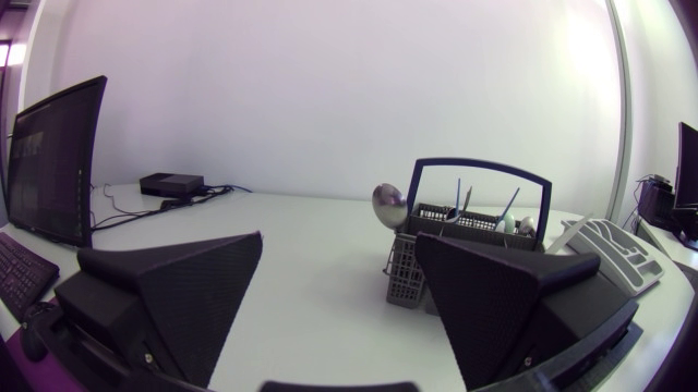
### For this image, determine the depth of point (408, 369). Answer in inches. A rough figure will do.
The depth is 8 in.

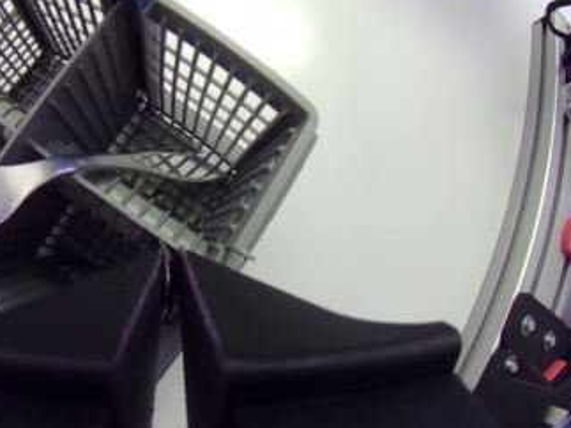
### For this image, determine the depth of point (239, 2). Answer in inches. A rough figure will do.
The depth is 10 in.

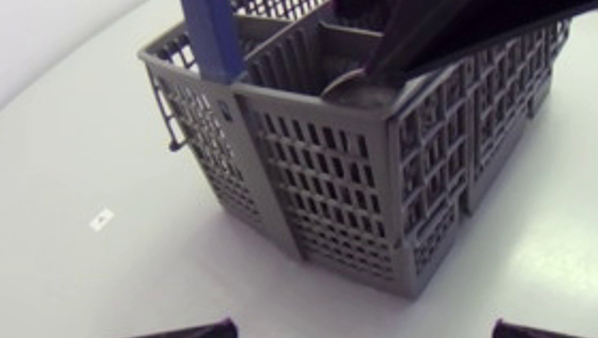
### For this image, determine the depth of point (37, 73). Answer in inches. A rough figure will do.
The depth is 24 in.

